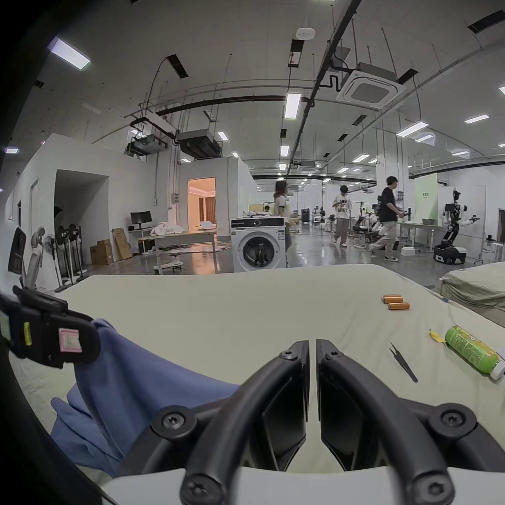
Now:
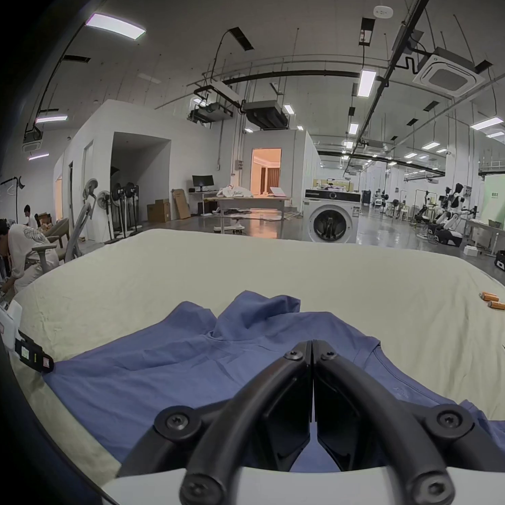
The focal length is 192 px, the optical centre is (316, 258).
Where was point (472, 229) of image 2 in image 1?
[409, 230]
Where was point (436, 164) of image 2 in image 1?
[370, 175]
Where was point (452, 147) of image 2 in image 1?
[381, 157]
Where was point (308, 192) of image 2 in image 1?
[233, 222]
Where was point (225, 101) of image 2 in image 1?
[160, 133]
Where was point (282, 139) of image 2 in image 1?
[215, 168]
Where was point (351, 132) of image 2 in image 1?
[283, 154]
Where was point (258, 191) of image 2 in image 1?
[197, 222]
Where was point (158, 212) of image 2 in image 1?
[100, 254]
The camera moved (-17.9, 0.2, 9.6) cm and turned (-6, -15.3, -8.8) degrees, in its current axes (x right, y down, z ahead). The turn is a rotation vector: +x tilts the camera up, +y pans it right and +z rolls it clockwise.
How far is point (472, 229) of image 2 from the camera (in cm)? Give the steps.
Match in image 1: (409, 230)
Lens distortion: too large to triangulate
Depth ≈ 499.7 cm
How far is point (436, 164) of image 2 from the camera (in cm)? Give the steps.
Match in image 1: (370, 175)
Lens distortion: too large to triangulate
Depth ≈ 686.6 cm
